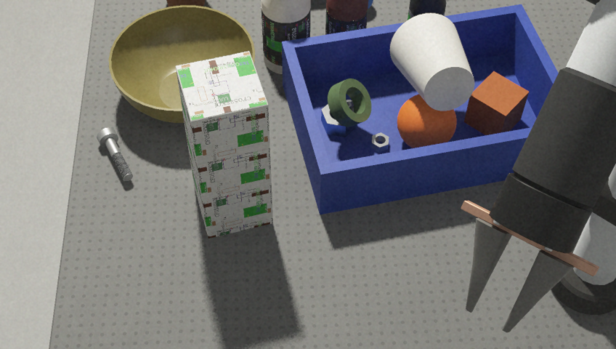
**Give the depth of the cup seen at (x=433, y=60) relative to the camera. (in centimetres)**
About 98.1 cm.

**Looking at this photo, what's the depth of the box seen at (x=227, y=142) in centimetres?**
About 87.7 cm.

**I'm trying to figure out if the spot at pixel (x=374, y=49) or the spot at pixel (x=108, y=306) is closer to the camera. Which?**
The spot at pixel (x=108, y=306).

**please estimate depth for the bolt seen at (x=110, y=142)
(in centimetres)**
About 105.6 cm.

**Could you estimate how far the spot at pixel (x=416, y=113) is from the camera in centimetres?**
About 102.3 cm.

**distance camera the spot at pixel (x=316, y=26)
(in centimetres)**
About 119.7 cm.

**What depth does the camera see the spot at pixel (x=234, y=57) at in centimetres?**
About 88.7 cm.

**Looking at this photo, what's the depth of the spot at pixel (x=603, y=261) in centimetres?**
About 89.3 cm.

